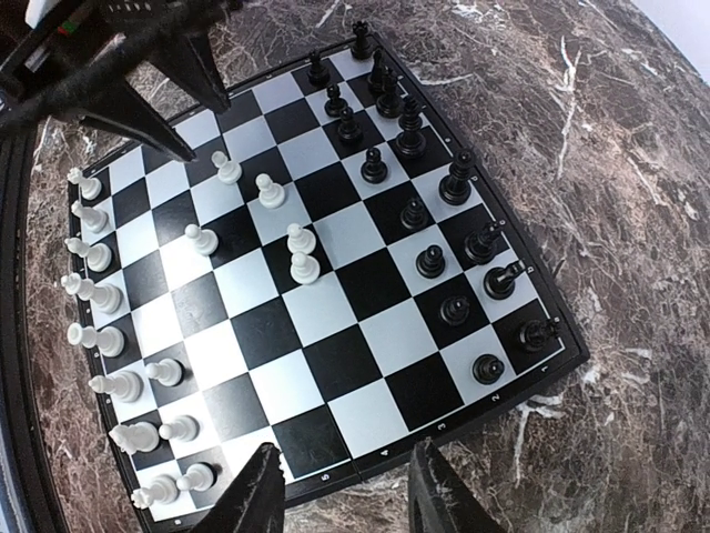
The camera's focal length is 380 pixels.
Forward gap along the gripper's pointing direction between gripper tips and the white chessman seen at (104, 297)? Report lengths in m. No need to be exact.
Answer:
About 0.12 m along the axis.
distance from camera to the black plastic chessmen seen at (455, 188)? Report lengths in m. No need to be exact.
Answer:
I'd say 0.20 m.
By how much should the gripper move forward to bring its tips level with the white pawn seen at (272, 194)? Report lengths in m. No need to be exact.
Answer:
About 0.15 m, forward only.
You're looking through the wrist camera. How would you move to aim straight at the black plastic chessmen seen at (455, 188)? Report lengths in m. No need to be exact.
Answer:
Adjust 0.06 m right and 0.04 m up.
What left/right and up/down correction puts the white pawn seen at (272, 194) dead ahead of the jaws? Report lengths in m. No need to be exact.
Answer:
0.04 m left and 0.03 m up to line up with the white pawn seen at (272, 194).
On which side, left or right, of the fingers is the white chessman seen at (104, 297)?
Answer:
Left, judging by the image.
